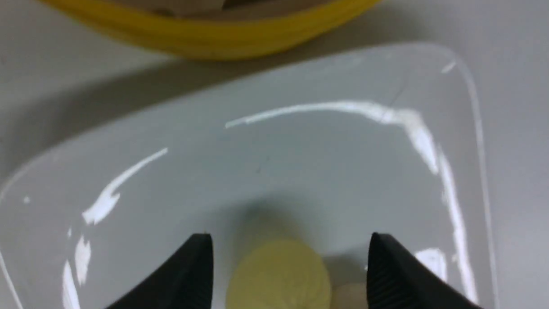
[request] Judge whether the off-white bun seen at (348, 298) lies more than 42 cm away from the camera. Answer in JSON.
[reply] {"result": false}
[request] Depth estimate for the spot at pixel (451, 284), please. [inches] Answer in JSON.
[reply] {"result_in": 9.6}
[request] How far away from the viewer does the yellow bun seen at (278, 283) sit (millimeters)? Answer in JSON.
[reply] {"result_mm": 186}
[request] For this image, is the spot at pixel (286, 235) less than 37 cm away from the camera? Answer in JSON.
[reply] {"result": true}
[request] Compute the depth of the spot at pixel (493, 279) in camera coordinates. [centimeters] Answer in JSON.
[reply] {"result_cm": 25.2}
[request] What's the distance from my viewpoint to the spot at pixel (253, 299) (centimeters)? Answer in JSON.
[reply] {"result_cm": 18.5}
